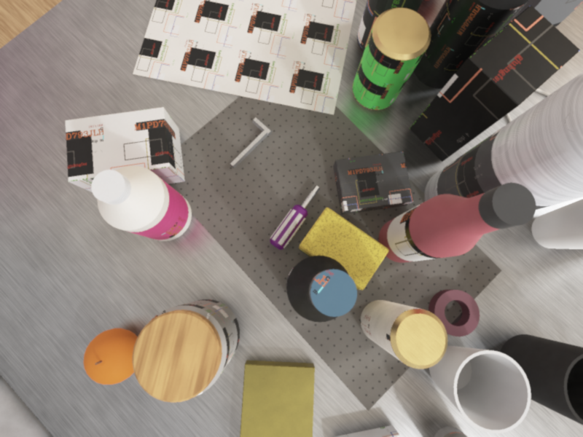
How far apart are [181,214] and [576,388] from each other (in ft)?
1.67

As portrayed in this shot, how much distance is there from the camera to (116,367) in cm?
37.6

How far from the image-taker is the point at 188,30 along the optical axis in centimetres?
50.7

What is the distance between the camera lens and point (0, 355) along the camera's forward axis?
16.77 inches

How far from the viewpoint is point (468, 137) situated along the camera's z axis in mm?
405

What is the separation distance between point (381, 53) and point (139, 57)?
1.140 ft

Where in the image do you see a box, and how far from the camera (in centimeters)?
(372, 182), 44.4 centimeters

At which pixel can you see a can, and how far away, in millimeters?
(390, 57), 376 millimeters

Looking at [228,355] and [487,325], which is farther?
[487,325]

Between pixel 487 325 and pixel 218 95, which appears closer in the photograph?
pixel 487 325

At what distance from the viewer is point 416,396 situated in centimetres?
42.7

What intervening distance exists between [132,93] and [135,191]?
9.28 inches

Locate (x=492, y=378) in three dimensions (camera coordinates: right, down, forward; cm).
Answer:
(23.4, 18.5, 39.4)

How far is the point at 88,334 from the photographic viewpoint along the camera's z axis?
1.418ft

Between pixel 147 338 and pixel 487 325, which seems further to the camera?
pixel 487 325

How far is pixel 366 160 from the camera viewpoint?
0.45 meters

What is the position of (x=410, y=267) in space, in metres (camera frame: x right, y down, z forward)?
(0.159, 0.066, 0.453)

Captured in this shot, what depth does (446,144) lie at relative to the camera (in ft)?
1.47

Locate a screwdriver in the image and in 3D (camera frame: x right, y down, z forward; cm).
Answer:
[291,222], at (0.0, 0.5, 43.8)

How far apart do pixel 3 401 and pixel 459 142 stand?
636mm
